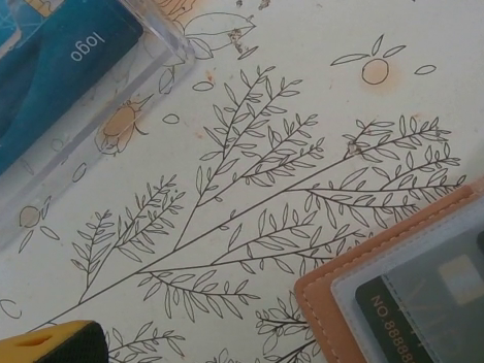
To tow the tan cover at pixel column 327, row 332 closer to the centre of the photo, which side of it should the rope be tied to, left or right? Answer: left
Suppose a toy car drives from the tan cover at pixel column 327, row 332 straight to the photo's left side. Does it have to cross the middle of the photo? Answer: yes
